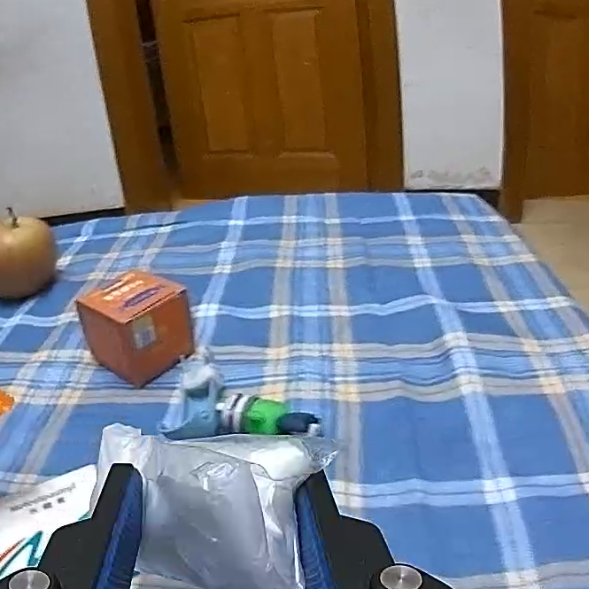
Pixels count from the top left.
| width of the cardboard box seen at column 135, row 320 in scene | 6.2 centimetres |
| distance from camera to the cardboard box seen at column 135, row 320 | 27.9 centimetres |
